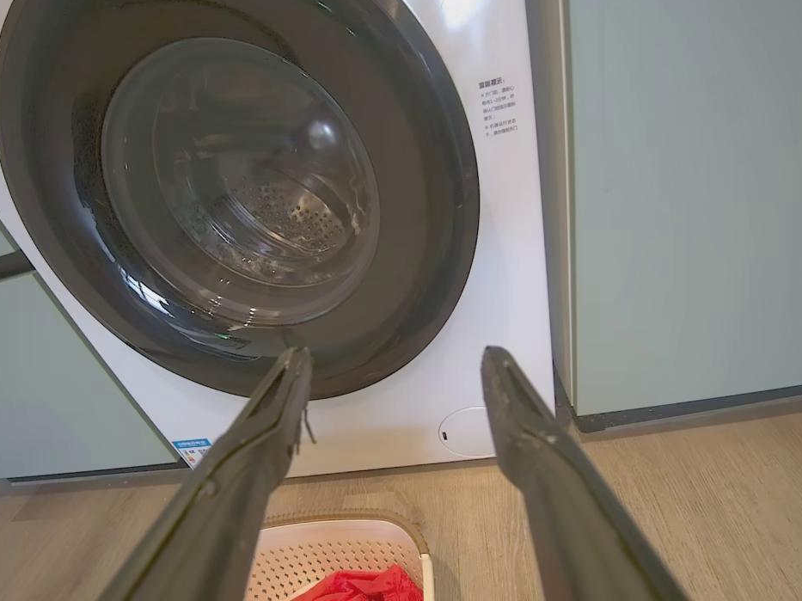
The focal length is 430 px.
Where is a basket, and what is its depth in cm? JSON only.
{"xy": [308, 550], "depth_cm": 51.6}
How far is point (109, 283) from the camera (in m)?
0.50
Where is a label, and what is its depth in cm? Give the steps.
Location: (494, 90)
Edges: (495, 79), (503, 134)
Size in the image = sqrt((503 - 495)**2 + (134 - 79)**2) = 56 px
Actual size ~ 4.9 cm
Distance from the camera = focal length * actual size / size in the image = 430 * 4.9 / 56 = 37.6 cm
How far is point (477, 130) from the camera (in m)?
0.40
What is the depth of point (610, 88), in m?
0.39
